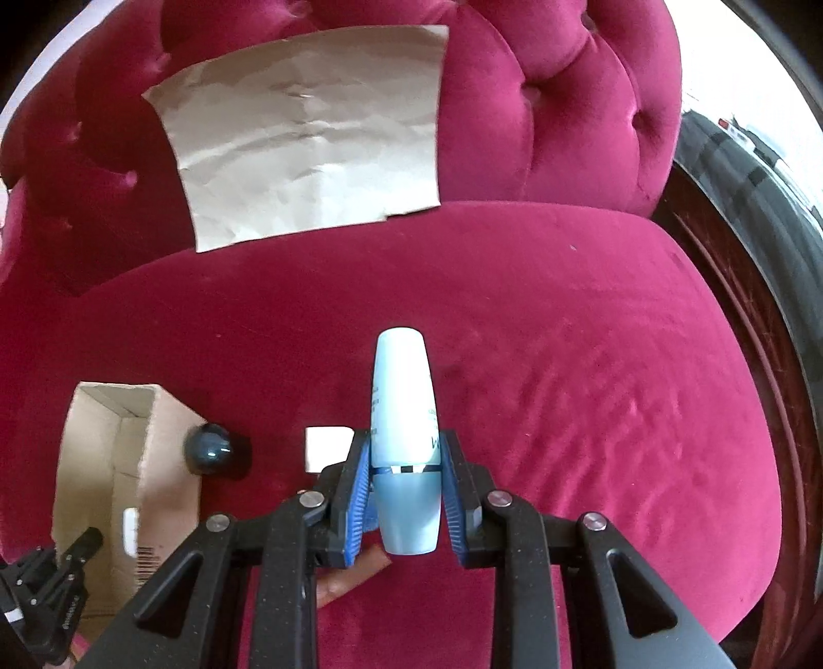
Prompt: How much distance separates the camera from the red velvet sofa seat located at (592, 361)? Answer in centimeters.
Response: 23.0 centimeters from the camera.

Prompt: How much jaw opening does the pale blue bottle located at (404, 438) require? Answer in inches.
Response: I'd put it at 1.0 inches.

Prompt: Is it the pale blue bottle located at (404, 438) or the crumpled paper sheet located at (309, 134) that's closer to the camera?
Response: The pale blue bottle.

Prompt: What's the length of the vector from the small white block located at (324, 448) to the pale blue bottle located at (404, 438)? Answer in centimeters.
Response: 9.3 centimeters or so.

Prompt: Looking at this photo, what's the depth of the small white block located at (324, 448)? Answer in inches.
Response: Estimated at 7.2 inches.

